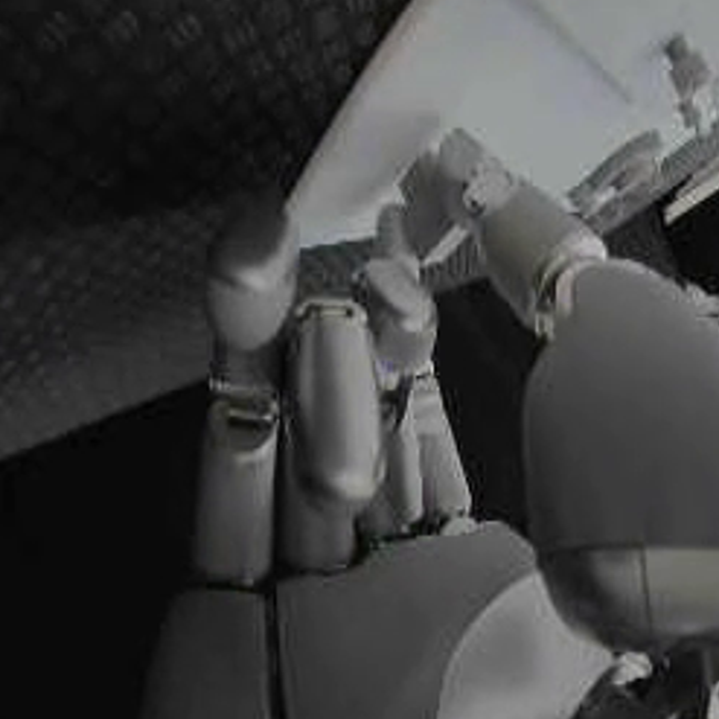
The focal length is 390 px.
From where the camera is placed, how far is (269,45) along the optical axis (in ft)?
0.24

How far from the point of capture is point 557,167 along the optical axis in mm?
191

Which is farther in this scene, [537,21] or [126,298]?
[126,298]

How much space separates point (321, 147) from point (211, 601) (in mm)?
97

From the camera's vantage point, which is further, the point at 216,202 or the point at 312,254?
the point at 312,254

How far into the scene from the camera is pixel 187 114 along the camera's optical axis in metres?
0.08

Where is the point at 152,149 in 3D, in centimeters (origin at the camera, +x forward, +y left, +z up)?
(8.5, 5.2, 3.8)

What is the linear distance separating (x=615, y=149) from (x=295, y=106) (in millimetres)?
222

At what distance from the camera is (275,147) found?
4.07 inches

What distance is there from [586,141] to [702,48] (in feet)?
0.28

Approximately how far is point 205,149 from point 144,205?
0.075 ft

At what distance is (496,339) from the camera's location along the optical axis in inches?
32.69

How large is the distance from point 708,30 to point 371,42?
0.388ft

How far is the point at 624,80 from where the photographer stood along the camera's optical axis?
0.09m

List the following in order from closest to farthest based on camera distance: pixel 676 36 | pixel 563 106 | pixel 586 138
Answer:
pixel 676 36
pixel 563 106
pixel 586 138

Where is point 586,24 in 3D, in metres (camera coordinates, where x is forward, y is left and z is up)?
(0.066, -0.049, 0.063)

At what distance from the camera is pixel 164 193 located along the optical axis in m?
0.10

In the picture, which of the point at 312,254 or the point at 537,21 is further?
the point at 312,254

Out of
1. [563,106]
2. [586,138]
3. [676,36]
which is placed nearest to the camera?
[676,36]

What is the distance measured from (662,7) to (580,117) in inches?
3.29

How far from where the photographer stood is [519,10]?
0.254 ft

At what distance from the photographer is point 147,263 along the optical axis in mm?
122

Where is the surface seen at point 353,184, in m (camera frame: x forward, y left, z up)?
(0.128, 0.003, 0.047)
